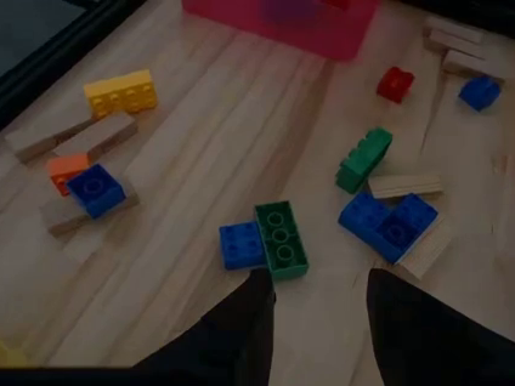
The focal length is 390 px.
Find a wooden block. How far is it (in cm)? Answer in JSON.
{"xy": [389, 187], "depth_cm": 37.0}
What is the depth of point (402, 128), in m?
0.433
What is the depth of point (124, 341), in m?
0.291
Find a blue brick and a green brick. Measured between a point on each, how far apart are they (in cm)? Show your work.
Blue brick: at (243, 254), depth ≈ 31.6 cm
Green brick: at (287, 256), depth ≈ 32.2 cm
Gap in the image plane ≈ 3.5 cm
Depth gap = 32.2 − 31.6 = 0.6 cm
Total distance = √(gap in the image plane² + depth gap²) = √(3.5² + 0.6²) = 3.6 cm
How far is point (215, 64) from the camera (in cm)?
45.5
